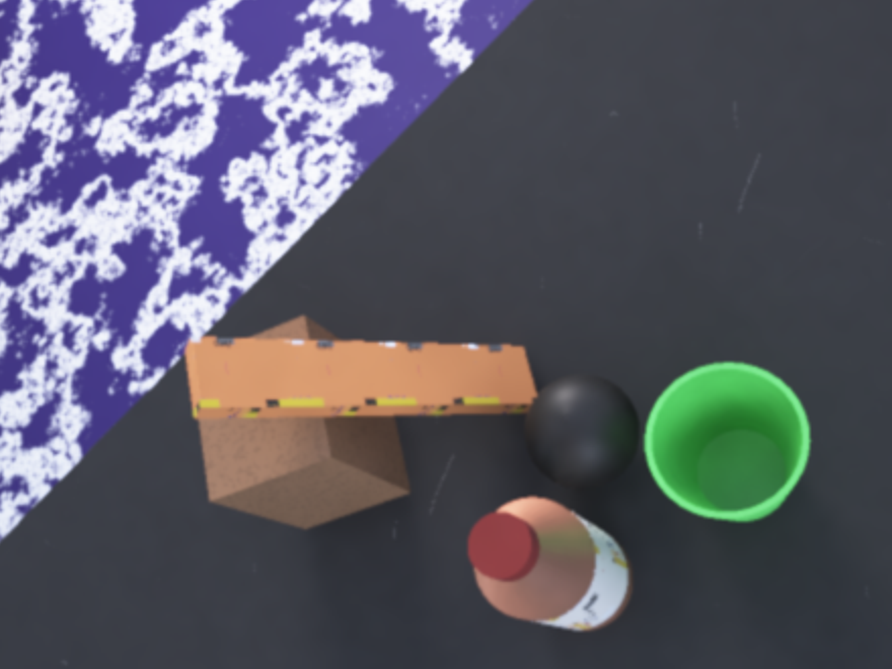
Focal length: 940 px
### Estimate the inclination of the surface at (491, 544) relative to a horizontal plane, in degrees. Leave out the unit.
0

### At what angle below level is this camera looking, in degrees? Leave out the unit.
60

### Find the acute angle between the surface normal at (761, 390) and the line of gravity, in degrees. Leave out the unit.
81

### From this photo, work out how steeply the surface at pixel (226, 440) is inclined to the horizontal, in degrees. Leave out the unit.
0

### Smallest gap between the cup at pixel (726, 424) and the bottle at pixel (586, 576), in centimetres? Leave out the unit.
4

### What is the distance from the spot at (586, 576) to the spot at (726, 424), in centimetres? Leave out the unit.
14

